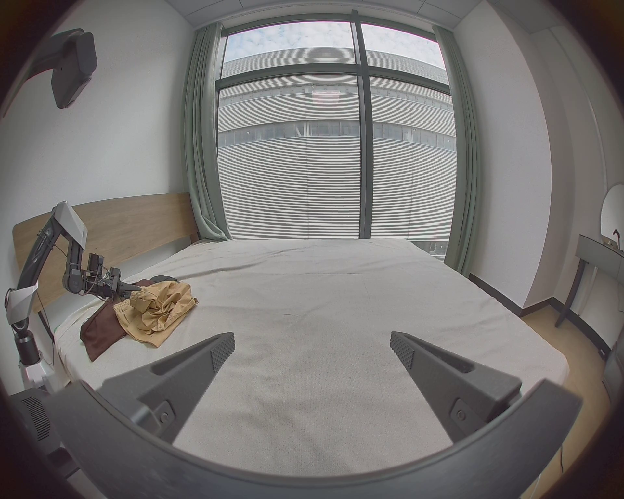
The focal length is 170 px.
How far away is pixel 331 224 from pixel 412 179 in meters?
0.857

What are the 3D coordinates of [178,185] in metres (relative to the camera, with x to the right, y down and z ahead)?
(-1.239, -0.602, 1.256)

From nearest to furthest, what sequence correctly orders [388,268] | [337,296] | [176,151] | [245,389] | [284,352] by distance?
1. [245,389]
2. [284,352]
3. [337,296]
4. [388,268]
5. [176,151]

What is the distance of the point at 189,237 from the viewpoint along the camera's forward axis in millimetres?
1436

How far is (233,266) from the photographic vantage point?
885 millimetres

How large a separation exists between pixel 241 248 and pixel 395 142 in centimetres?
156.2

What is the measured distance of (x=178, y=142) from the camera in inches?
45.48

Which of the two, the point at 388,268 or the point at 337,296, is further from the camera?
the point at 388,268

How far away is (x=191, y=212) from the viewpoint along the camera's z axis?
4.504 feet

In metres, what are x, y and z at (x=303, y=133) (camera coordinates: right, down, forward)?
(-0.068, -1.020, 1.297)

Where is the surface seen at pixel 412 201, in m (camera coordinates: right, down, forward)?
(0.924, -0.437, 1.359)

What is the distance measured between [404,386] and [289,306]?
0.411 m

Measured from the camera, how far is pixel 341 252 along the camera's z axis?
1091 millimetres

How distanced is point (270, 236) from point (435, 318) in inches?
54.97

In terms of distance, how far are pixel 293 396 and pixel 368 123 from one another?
1.704m

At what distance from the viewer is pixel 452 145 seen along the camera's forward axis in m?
1.161

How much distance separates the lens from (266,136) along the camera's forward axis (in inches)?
50.94

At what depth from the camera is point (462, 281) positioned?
0.634 meters

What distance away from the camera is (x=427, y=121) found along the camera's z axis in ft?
3.722

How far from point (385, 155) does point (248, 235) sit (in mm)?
1438

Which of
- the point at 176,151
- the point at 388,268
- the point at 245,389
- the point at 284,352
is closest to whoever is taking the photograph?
the point at 245,389

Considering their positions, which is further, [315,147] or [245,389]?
[315,147]

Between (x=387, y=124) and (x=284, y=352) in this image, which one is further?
(x=387, y=124)
